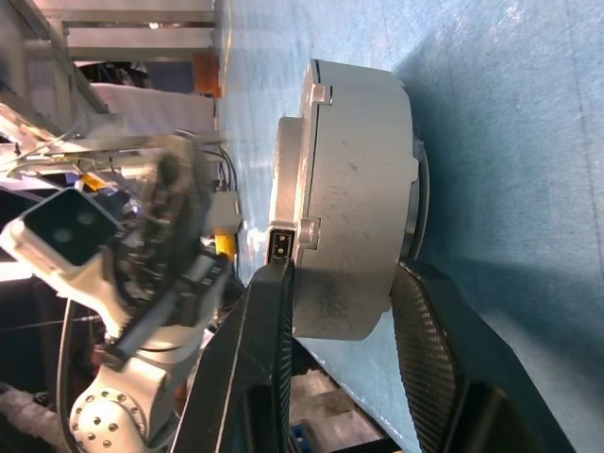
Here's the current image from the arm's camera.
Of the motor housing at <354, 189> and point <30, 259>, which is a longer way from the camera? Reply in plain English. Of the motor housing at <354, 189> and point <30, 259>, the one farther from the camera is point <30, 259>.
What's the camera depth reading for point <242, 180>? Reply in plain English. From the lens, point <242, 180> is about 68.8 cm away.
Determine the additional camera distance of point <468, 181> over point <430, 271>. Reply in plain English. The extra depth of point <468, 181> over point <430, 271> is 2.3 cm.
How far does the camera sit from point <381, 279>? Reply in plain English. Point <381, 279> has a depth from the camera of 9.4 cm.
